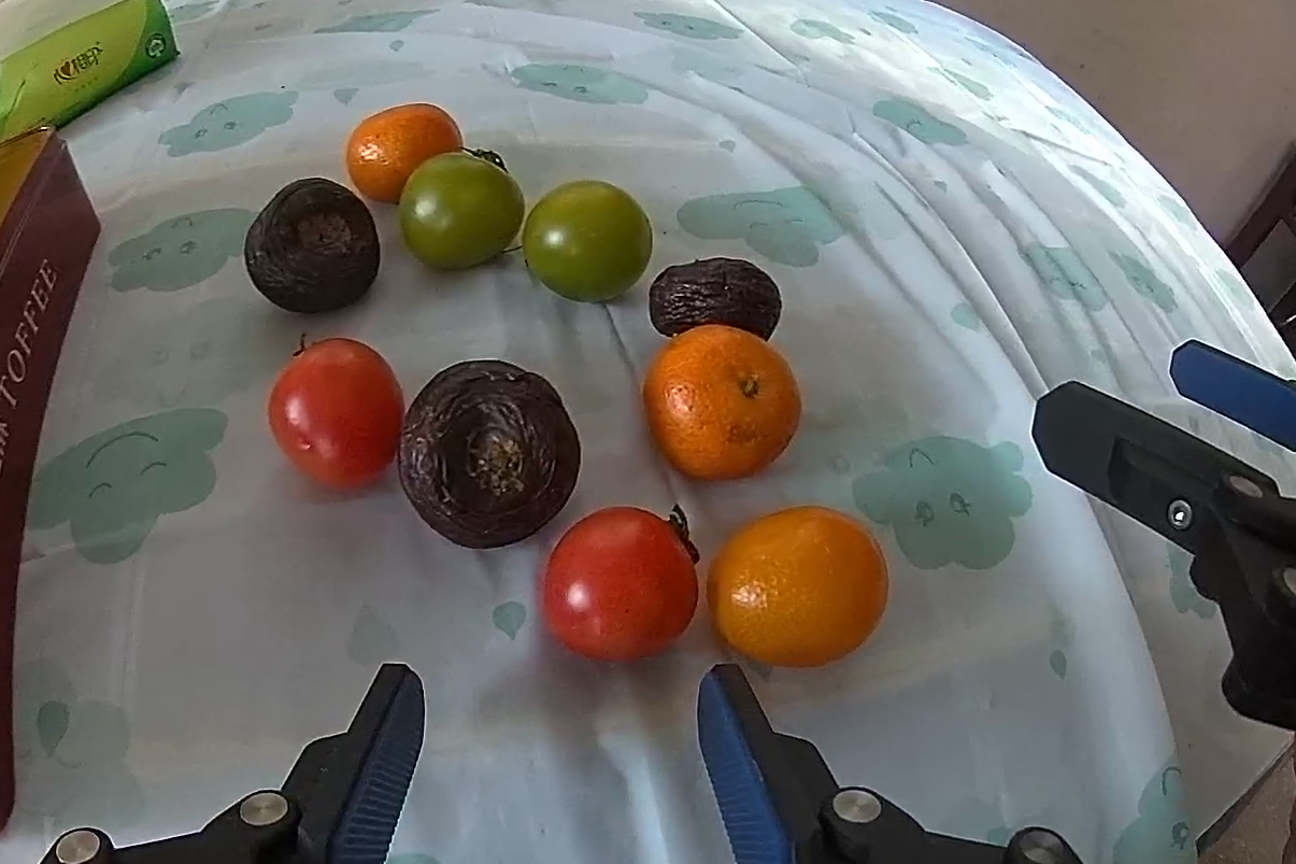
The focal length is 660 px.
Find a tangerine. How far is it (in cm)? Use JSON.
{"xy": [720, 393], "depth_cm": 14.4}
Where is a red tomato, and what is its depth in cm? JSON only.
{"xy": [338, 407], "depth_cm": 13.7}
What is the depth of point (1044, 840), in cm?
6.2
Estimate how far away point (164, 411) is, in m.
0.162
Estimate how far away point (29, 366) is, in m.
0.149
